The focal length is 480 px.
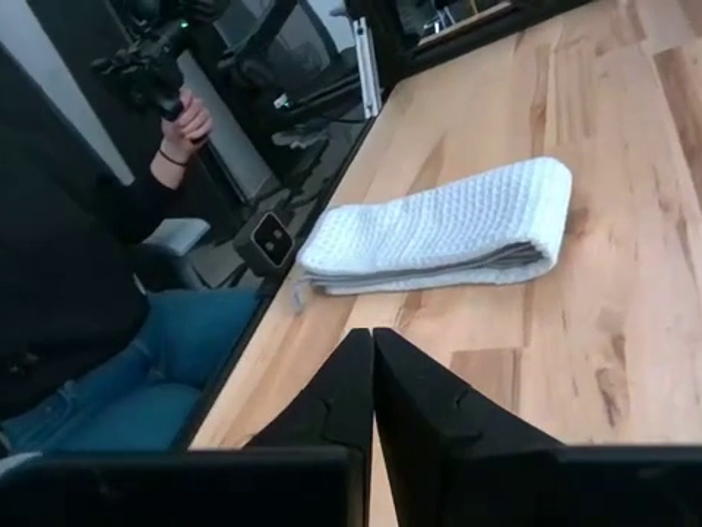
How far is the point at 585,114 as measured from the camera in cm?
39.7

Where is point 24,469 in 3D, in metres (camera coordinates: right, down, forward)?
(-0.024, 0.015, 0.034)

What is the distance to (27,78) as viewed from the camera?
1.60 metres

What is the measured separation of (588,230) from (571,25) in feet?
1.23

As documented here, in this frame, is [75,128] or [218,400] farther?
[75,128]

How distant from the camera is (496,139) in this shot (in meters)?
0.44

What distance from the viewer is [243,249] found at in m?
0.43

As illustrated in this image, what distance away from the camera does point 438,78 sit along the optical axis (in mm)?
635

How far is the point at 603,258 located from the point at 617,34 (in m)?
0.33

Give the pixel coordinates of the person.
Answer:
[3,278]

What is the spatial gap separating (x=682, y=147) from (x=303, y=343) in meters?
0.28

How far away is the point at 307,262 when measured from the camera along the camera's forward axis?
386 millimetres

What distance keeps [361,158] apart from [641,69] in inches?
10.93

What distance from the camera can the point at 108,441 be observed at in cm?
69.7

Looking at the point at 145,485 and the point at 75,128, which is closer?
the point at 145,485

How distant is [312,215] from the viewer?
50.7 centimetres

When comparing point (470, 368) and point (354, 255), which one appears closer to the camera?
point (470, 368)

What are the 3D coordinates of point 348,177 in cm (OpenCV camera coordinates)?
(-0.3, -9.6, 53.5)
